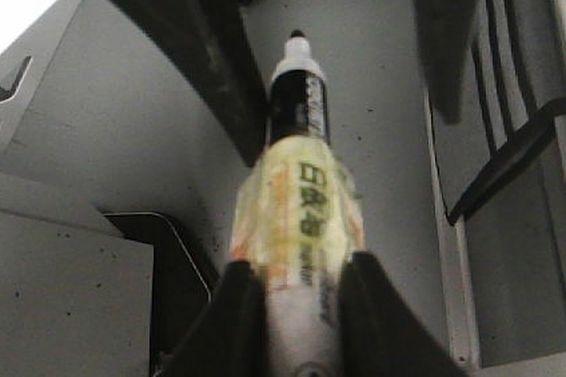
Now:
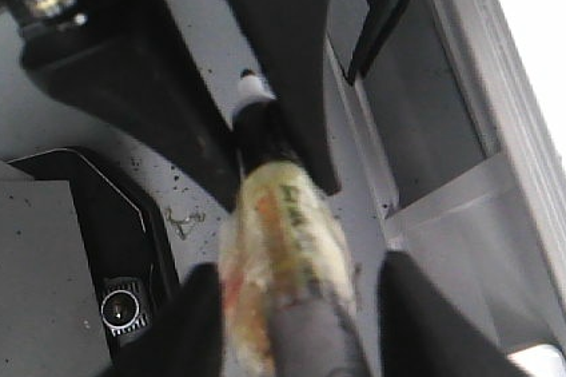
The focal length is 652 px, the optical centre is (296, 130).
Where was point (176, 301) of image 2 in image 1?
on the gripper
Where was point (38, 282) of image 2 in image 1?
[102, 339]
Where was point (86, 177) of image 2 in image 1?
[169, 246]
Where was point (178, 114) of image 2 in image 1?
moved
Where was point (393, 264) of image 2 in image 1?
on the gripper
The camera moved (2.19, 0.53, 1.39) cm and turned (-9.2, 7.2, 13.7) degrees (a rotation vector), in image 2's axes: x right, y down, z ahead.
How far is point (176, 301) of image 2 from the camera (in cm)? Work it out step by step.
Match in image 1: it moves with the camera, so can't triangulate
Depth ≈ 10.3 cm
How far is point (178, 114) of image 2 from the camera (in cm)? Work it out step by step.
Match in image 1: it moved, so can't triangulate
Depth ≈ 13.0 cm
